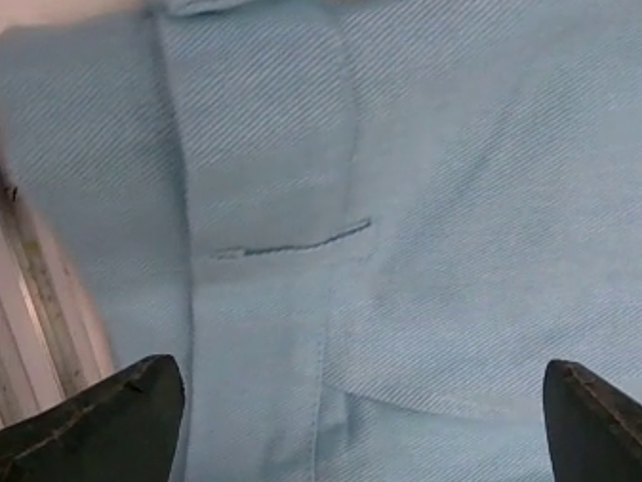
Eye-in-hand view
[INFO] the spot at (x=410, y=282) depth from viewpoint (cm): 23.7
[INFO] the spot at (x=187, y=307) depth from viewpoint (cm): 22.4
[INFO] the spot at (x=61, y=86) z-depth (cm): 19.0
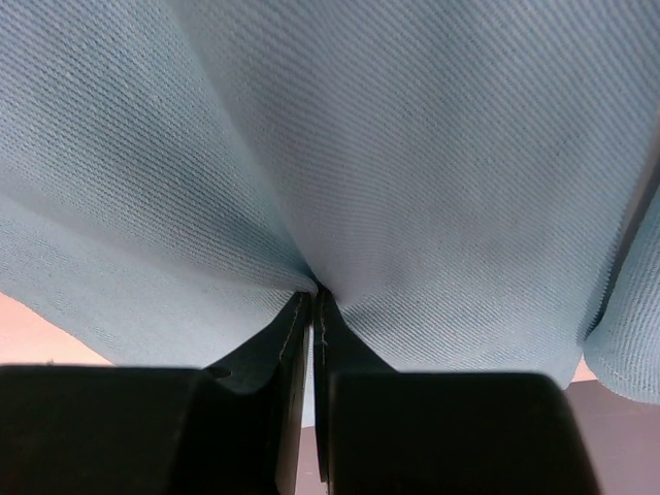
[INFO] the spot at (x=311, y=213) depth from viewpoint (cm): 11.7
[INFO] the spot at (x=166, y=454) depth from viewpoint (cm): 2.9
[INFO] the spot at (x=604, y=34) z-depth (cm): 8.3
